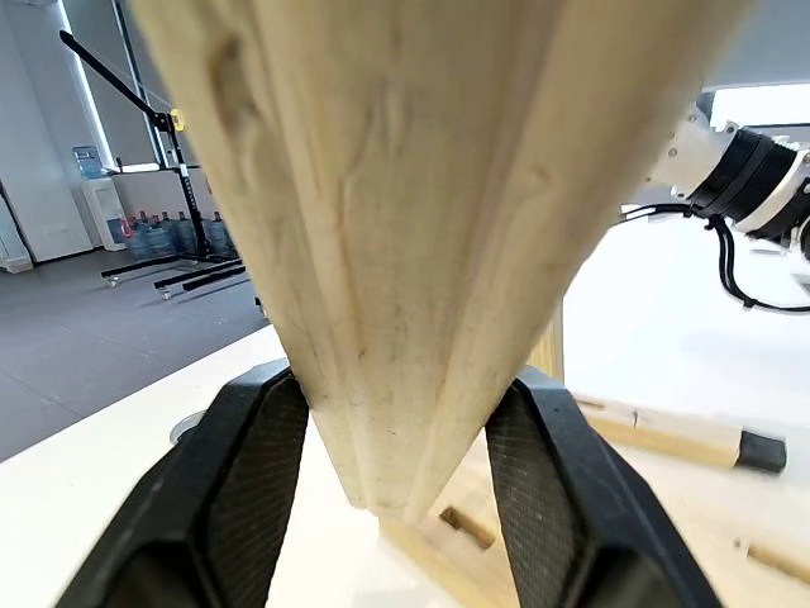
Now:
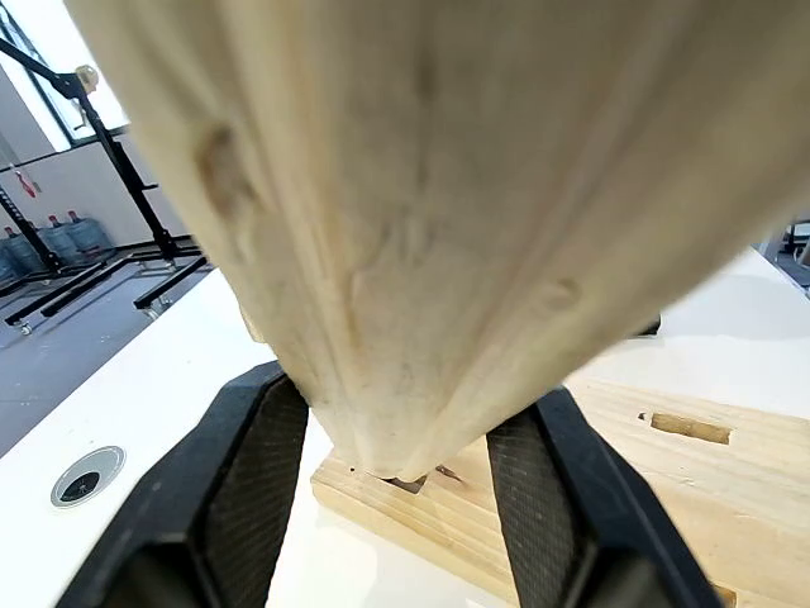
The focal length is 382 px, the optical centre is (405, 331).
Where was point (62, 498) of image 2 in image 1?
hidden
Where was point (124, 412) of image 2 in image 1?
hidden
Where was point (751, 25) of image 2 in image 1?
out of view
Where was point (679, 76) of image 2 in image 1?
out of view
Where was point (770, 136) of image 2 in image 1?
out of view
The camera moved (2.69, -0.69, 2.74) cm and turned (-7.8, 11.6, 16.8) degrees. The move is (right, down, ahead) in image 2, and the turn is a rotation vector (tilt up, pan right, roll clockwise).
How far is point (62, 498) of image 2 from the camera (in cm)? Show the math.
Same point in image 1: hidden, so can't triangulate
Depth: about 30.3 cm
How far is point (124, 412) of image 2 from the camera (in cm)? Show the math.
Same point in image 1: hidden, so can't triangulate
Depth: about 37.8 cm
